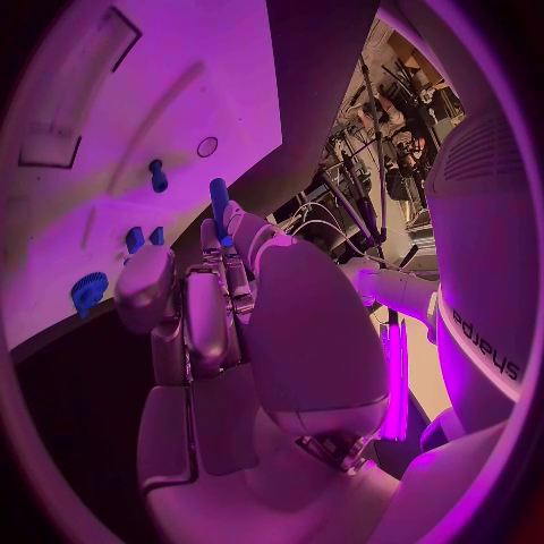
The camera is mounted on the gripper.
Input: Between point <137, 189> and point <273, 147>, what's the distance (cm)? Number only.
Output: 19.0
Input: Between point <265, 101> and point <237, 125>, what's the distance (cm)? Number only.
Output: 3.5
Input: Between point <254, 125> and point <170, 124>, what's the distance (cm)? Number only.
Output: 9.6
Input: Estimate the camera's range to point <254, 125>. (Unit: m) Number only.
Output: 0.141
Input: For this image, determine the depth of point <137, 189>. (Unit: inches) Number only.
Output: 3.9
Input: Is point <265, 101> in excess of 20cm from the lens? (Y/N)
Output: N.
